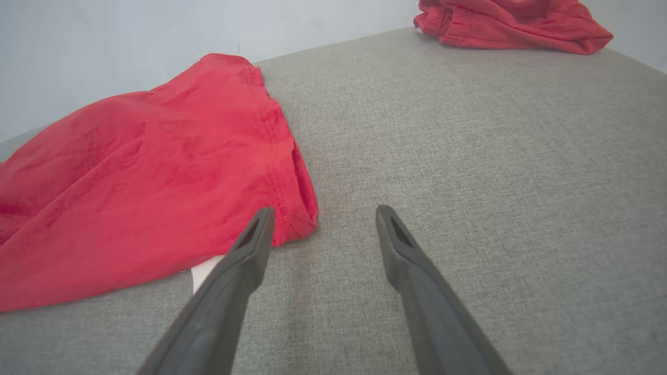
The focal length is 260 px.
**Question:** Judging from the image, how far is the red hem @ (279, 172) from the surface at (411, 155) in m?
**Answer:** 0.088 m

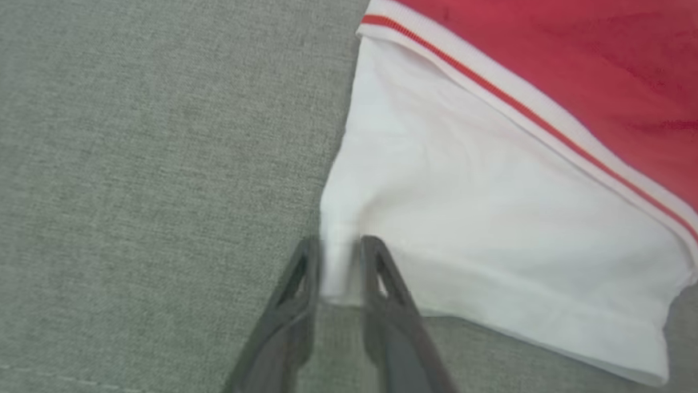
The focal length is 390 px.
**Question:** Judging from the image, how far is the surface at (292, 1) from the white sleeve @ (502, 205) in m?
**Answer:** 0.139 m

